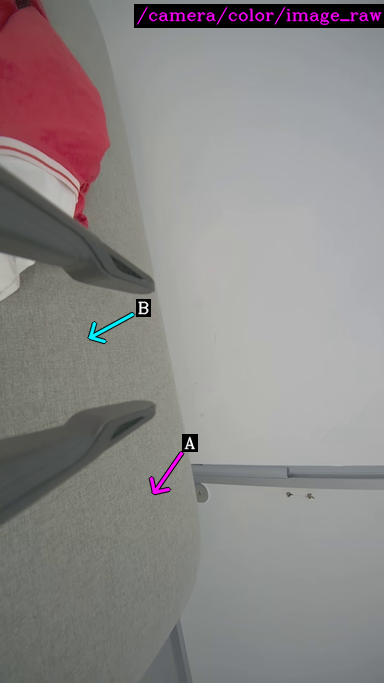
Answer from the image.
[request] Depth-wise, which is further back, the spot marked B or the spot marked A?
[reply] The spot marked A
